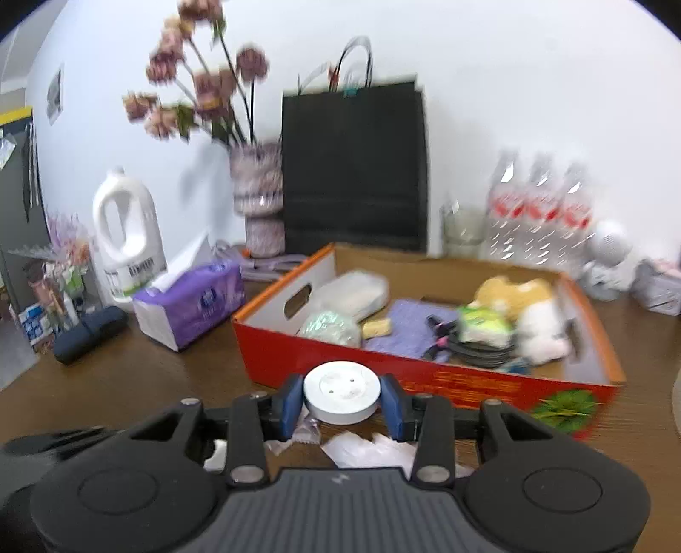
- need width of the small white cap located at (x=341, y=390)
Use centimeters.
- about 3 centimeters
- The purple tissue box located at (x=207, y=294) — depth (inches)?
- about 15 inches
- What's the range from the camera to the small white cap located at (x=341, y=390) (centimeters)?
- about 13 centimeters
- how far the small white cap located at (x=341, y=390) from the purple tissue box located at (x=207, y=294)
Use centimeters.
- about 31 centimeters
